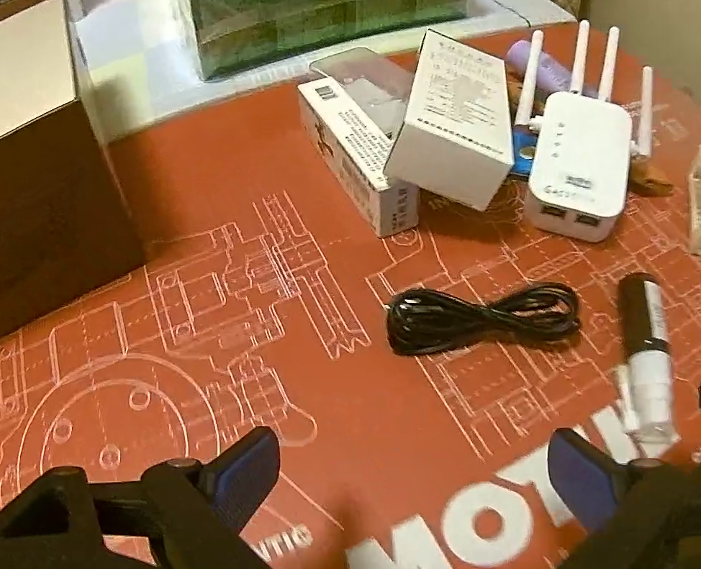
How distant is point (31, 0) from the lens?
0.34m

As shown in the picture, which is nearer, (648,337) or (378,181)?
(648,337)

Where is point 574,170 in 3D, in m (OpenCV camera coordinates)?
(0.127, -0.066, 0.284)

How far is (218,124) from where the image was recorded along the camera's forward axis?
392 mm

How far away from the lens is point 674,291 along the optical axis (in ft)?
0.91

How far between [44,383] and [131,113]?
246 mm

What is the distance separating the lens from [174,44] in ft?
1.57

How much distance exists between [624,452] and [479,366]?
83 mm

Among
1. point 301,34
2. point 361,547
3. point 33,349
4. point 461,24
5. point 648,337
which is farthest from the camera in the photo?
point 461,24

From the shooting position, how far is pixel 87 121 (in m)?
0.23

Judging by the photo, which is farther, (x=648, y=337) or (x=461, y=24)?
(x=461, y=24)

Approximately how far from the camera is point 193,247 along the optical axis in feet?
1.03

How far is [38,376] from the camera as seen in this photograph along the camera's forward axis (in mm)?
263

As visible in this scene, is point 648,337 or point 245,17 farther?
point 245,17

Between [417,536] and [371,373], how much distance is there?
82mm

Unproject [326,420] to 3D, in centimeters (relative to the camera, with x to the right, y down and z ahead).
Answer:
(-1.2, 6.2, 24.3)

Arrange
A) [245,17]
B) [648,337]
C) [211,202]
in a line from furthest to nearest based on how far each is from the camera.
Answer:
[245,17], [211,202], [648,337]

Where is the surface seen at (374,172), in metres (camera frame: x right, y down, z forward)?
(0.012, -0.061, 0.289)

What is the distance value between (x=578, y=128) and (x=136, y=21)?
493 millimetres

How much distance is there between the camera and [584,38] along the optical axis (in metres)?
0.34

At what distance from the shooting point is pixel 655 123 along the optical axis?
380mm

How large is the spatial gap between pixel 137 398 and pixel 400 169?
0.18 metres

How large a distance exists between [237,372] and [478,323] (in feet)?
0.40
